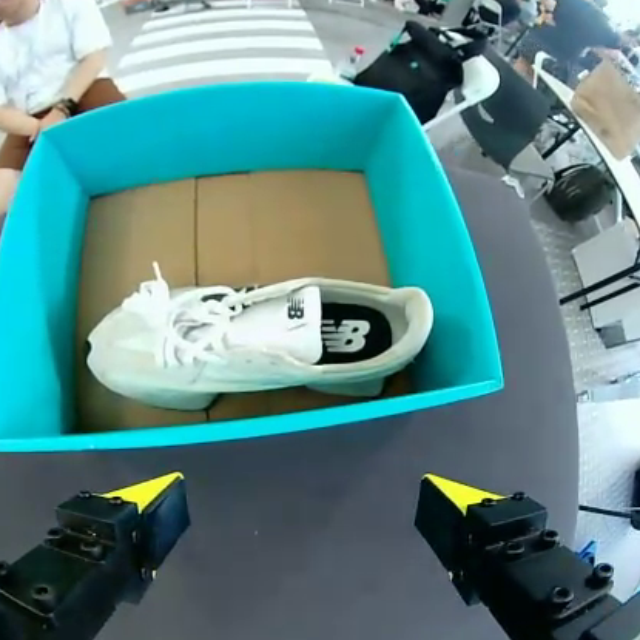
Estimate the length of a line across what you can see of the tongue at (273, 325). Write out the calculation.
Actual span ≈ 6.1 cm
Opposite edges: (232, 325), (320, 325)
Apparent span = 320 − 232 = 88 px
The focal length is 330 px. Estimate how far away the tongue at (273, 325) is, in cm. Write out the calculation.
Depth = focal length × actual span / apparent span = 330 × 6.1 / 88 = 22.9 cm
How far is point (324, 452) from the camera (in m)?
0.312
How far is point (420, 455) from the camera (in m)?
0.326
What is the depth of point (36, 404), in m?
0.205
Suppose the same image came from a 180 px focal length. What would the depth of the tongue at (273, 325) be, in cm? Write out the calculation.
Depth = focal length × actual span / apparent span = 180 × 6.1 / 88 = 12.5 cm
